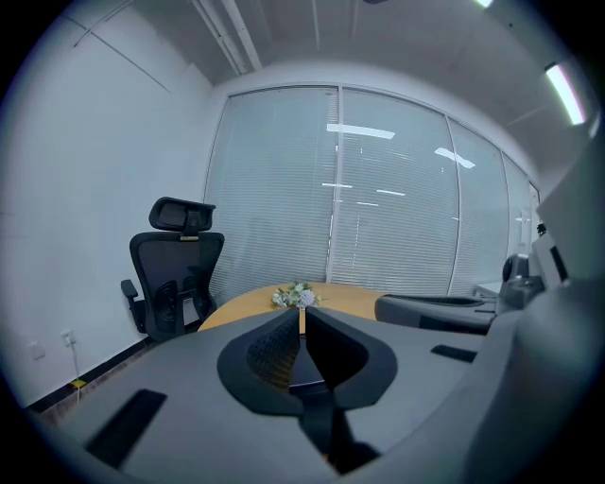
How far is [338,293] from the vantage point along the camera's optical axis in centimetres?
71.4

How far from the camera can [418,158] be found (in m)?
0.80

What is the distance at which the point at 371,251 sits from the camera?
887mm

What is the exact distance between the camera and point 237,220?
3.212ft

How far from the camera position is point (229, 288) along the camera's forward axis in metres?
1.02

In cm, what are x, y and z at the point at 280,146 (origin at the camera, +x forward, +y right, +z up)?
(92.2, -15.4, 68.9)

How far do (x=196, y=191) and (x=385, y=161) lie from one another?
1.45 metres

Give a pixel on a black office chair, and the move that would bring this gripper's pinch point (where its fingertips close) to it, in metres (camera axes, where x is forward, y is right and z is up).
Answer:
(177, 269), offset (0.451, -0.614, -0.091)

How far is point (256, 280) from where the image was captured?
0.99 meters

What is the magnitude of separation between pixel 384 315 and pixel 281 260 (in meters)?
0.89

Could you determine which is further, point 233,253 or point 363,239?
point 233,253

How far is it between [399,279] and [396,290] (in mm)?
84

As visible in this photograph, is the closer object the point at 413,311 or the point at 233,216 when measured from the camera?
the point at 413,311

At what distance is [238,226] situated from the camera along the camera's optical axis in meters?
0.98

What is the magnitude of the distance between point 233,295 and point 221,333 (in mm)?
1138

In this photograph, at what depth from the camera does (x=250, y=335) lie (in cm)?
6.5

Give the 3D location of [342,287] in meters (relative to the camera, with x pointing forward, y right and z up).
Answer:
(0.799, 0.243, -0.279)
